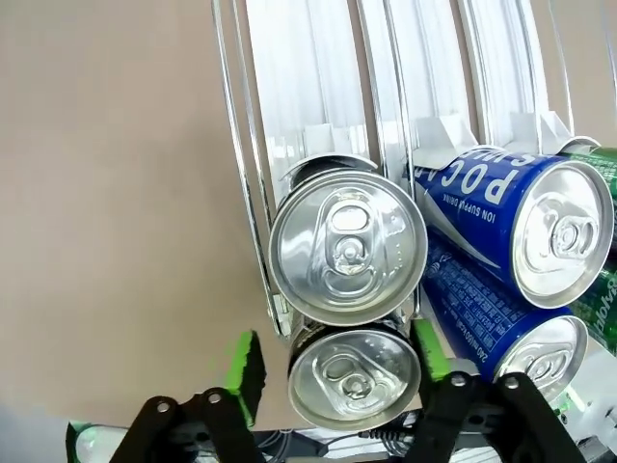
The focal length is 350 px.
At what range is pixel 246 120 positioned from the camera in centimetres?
21.5

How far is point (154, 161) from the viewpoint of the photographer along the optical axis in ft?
0.724

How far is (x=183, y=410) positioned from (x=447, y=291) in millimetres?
127

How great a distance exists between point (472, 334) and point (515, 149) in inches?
5.75

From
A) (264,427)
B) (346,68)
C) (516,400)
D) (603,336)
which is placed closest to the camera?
(516,400)

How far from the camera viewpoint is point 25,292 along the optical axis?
24.7 centimetres

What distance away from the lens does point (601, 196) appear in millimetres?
93

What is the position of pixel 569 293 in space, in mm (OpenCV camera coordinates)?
(93, 21, 99)

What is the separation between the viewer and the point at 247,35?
0.197 meters

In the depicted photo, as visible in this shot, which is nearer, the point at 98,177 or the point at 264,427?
the point at 98,177

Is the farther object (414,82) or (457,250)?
(414,82)

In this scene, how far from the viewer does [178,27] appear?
0.195 meters

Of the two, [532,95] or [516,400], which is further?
[532,95]

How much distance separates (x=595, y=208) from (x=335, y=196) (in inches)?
3.67

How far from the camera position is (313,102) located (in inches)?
8.20

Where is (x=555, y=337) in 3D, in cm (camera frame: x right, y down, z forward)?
(9.3, 3.8, 10.5)

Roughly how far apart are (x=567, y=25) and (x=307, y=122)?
0.243 meters

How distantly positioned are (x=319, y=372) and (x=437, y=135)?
144mm

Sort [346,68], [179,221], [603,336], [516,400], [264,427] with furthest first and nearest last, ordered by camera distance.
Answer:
[264,427], [179,221], [346,68], [603,336], [516,400]

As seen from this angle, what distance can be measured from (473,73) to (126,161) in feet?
0.817

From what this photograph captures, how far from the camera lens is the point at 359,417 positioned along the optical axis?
0.130 m

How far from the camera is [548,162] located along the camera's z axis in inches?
3.62

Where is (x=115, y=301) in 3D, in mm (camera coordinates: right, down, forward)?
(-155, 53, 249)
